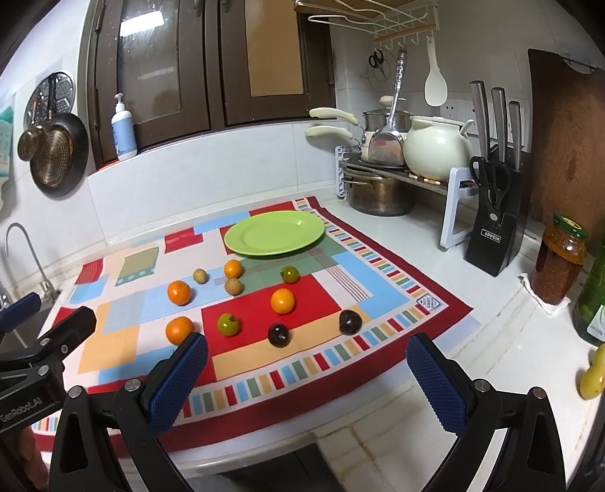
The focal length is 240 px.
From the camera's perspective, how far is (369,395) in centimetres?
20.0

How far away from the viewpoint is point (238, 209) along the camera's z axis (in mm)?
638

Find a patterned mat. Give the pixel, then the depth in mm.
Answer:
(366, 282), 367 mm

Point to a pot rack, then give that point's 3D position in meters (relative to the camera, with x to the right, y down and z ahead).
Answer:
[398, 165], at (0.225, -0.194, 0.518)

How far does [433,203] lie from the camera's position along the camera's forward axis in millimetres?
632

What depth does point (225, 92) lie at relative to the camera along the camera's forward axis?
1.820 feet

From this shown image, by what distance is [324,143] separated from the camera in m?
0.673

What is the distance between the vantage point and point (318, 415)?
0.187 meters

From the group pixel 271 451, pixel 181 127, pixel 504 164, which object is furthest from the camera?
pixel 181 127

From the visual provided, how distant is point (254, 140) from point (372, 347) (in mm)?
567

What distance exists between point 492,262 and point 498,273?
30mm

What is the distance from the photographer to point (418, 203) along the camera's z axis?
68.9 centimetres

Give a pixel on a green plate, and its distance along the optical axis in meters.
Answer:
(275, 233), 0.546 meters

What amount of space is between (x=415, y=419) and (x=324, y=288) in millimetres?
232

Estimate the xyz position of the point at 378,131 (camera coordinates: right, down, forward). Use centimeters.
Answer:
(18.1, -27.9, 51.6)

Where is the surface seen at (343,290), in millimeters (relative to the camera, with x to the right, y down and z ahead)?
(62, 67, 354)

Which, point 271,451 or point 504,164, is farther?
point 504,164

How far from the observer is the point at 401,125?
504 mm

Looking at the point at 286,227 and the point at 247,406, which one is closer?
the point at 247,406

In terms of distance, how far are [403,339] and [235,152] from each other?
57.4cm
